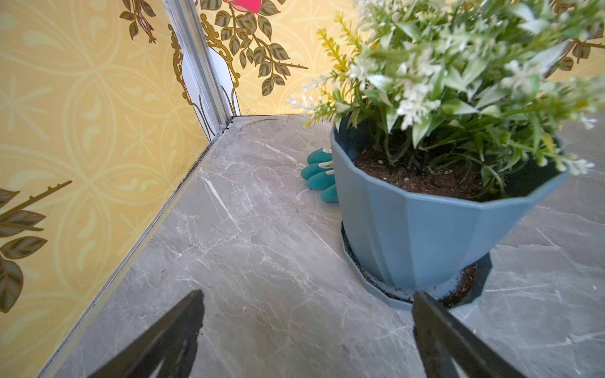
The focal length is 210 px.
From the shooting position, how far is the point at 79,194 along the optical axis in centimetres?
24.7

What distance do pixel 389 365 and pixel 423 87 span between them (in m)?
0.176

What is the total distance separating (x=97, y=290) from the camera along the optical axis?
26.2 cm

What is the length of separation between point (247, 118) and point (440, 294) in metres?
0.449

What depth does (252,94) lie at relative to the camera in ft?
1.624

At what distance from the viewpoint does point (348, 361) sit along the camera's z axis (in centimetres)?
15.8

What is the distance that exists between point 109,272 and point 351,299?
0.312m

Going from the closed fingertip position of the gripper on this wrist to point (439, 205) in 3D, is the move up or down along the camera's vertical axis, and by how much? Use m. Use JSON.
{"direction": "up", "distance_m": 0.041}

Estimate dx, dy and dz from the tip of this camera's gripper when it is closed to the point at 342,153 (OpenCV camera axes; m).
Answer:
(0.024, -0.068, 0.035)

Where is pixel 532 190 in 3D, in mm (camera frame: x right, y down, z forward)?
(118, 3, 109)

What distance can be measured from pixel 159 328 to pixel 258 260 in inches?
6.23

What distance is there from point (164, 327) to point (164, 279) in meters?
0.186

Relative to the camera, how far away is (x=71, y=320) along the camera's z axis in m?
0.236

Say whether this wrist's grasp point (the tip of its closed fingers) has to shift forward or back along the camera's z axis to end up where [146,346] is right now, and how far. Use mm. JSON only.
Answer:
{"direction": "back", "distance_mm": 32}

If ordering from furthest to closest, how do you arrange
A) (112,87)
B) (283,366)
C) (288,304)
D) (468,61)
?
(112,87) → (288,304) → (283,366) → (468,61)

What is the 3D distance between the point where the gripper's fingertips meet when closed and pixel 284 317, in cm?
10.7

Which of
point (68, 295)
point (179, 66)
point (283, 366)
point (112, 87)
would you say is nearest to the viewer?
point (283, 366)

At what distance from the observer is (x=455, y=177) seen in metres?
0.139

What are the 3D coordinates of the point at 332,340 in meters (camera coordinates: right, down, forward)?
(0.022, 0.118, 0.168)

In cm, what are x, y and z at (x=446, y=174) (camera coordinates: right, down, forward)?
(9.6, -0.6, 14.2)

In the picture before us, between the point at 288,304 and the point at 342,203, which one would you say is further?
the point at 288,304

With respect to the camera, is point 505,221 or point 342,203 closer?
point 505,221

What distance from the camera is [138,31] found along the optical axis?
322 millimetres

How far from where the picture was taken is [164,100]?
371 millimetres

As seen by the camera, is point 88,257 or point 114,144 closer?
point 88,257

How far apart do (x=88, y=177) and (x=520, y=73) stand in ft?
1.286

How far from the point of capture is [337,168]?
0.146 m
